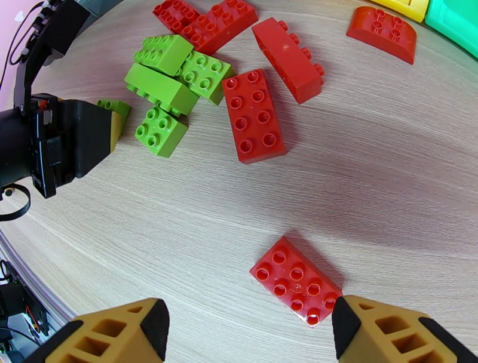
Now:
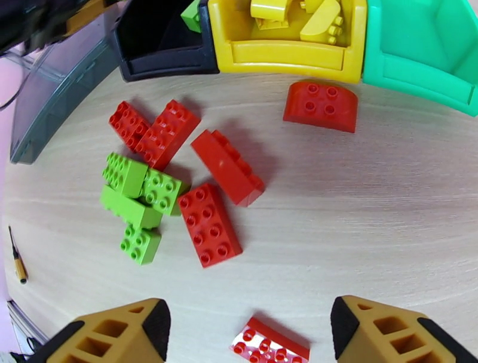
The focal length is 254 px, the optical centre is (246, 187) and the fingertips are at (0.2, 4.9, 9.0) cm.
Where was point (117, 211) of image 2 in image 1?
[144, 90]
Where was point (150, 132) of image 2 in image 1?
[202, 17]
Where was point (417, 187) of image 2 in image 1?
[464, 133]
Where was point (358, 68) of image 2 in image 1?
[424, 8]
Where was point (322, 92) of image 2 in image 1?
[389, 19]
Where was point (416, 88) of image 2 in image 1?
[470, 43]
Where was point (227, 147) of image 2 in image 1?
[292, 36]
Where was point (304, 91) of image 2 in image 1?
[372, 13]
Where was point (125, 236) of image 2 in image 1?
[146, 119]
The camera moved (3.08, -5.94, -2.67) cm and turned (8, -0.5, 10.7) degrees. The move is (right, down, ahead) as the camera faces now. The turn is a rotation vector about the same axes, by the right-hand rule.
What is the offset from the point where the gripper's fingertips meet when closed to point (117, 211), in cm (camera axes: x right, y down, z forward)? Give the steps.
Match in image 1: (144, 90)
Lens distortion: too large to triangulate
Estimated depth ≈ 21.5 cm
Right of the camera ≈ -12.2 cm
Down from the camera ≈ 2.3 cm
From the fingertips = (right, down, depth) - fingertips = (-12.2, 2.3, 21.5) - (0.2, 4.9, 9.0) = (-12.4, -2.6, 12.5) cm
Between the fingers? no
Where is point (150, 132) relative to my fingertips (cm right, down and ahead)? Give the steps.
Match in image 1: (202, 17)
Lens distortion: too large to triangulate
Estimated depth ≈ 22.5 cm
Right of the camera ≈ -9.2 cm
Down from the camera ≈ -5.3 cm
From the fingertips = (right, down, depth) - fingertips = (-9.2, -5.3, 22.5) - (0.2, 4.9, 9.0) = (-9.4, -10.2, 13.5) cm
Between the fingers? no
